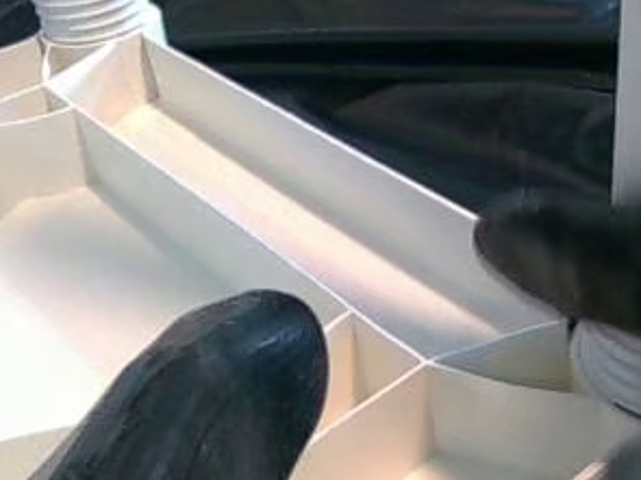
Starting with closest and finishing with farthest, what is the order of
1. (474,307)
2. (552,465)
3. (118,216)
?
(552,465)
(474,307)
(118,216)

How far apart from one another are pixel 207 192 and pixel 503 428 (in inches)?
6.68

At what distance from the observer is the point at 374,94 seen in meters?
0.381

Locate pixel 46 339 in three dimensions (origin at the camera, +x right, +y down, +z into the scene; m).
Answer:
(-0.075, 0.028, 0.266)

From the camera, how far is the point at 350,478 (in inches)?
7.73

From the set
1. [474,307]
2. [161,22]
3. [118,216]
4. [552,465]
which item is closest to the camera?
[552,465]

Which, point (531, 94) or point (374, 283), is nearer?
point (374, 283)

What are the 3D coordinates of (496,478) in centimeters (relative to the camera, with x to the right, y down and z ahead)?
(4.1, 5.6, 20.3)

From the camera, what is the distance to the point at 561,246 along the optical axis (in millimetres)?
169

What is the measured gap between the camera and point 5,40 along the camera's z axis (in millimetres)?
451

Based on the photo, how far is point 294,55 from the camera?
0.412 m

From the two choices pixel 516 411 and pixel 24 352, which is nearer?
pixel 516 411

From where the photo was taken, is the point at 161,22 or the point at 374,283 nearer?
the point at 374,283

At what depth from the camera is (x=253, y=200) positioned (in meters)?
0.327

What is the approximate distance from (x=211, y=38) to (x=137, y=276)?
172mm

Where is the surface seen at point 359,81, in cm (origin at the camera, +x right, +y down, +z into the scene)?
(1.8, -6.9, 39.2)

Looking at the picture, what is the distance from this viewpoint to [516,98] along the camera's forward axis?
0.348m

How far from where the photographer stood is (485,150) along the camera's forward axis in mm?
328

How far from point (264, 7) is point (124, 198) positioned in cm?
16.1

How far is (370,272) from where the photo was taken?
11.05 inches

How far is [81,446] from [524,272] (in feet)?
0.406

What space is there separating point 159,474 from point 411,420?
0.465ft
